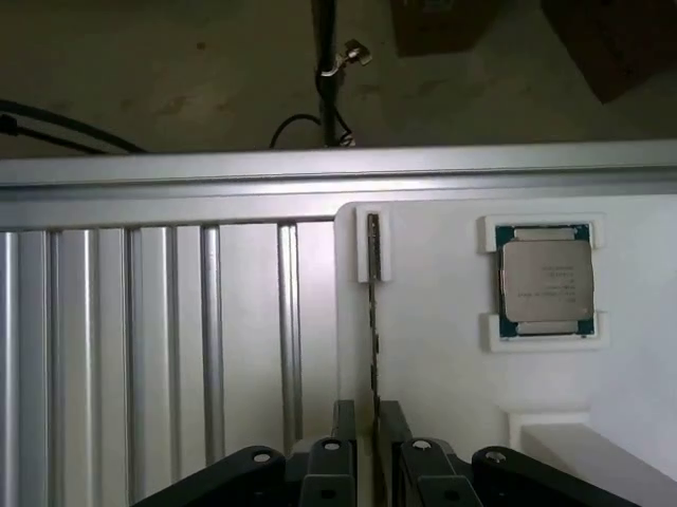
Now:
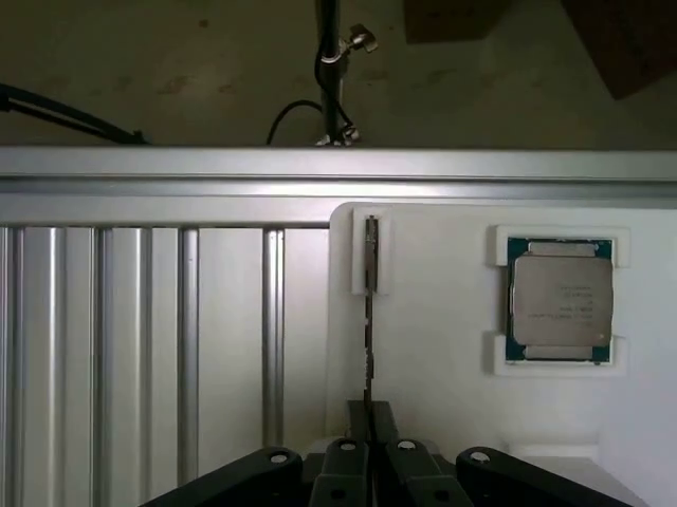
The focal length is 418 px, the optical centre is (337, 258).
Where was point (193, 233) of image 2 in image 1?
[213, 231]
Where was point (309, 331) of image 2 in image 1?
[320, 316]
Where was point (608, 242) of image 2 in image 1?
[586, 226]
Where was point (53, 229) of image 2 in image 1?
[87, 231]
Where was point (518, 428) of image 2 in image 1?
[515, 398]
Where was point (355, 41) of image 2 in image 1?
[351, 55]
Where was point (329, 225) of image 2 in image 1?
[335, 221]
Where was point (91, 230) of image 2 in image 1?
[121, 231]
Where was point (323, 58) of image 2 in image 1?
[321, 72]
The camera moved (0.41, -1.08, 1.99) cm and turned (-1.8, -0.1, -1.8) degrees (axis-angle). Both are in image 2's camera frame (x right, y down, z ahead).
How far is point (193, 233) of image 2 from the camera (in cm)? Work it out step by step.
Same point in image 1: (213, 231)
Lens distortion: small
Without the rotation = (213, 231) rotated by (1.8, 0.1, 1.8) degrees = (215, 214)
Parallax in x = 215 - 193 = 22 px
Pixels from centre = 215 - 337 = -122 px
Depth = (focal length · move right - pixels from centre · move ahead) / parallax = (418 · 0.41 - (-122) · 1.99) / 22 = (171.38 - (-242.78)) / 22 = 414.16 / 22 = 18.8 cm
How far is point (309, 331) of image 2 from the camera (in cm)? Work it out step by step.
Same point in image 1: (320, 316)
Lens distortion: small
Without the rotation = (320, 316) rotated by (1.8, 0.1, 1.8) degrees = (319, 302)
Parallax in y = 302 - 331 = -29 px
Pixels from centre = 302 - 258 = 44 px
Depth = (focal length · move down - pixels from centre · move ahead) / parallax = (418 · (-1.08) - 44 · 1.99) / (-29) = (-451.44 - 87.56) / (-29) = -539 / (-29) = 18.6 cm
